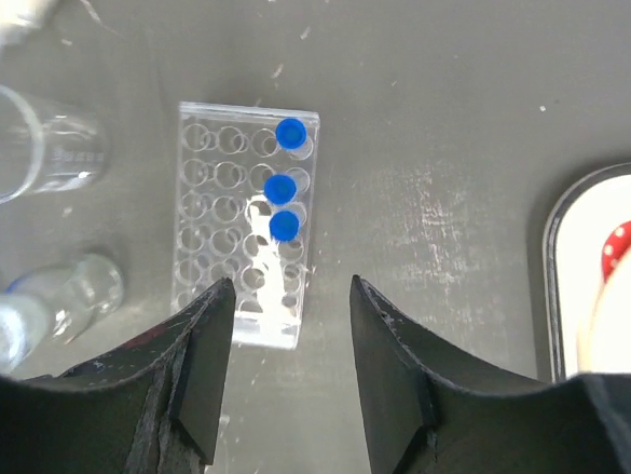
[request] Would a 0.03 metres advance of the TCP along its approach vector fall short of the blue cap at (289, 134)?
[A] Yes [B] No
[reply] [A]
